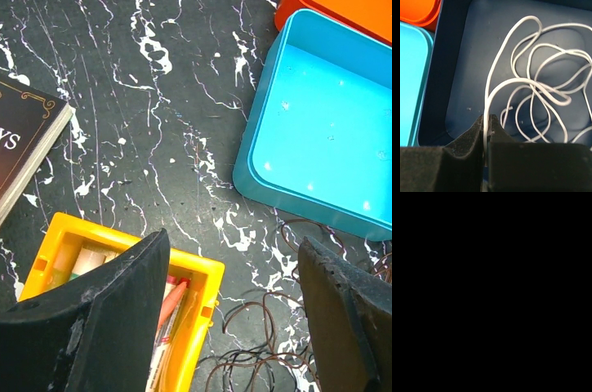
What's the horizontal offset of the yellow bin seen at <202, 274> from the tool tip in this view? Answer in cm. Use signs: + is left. 2.1
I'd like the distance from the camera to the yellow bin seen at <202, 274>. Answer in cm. 25.0
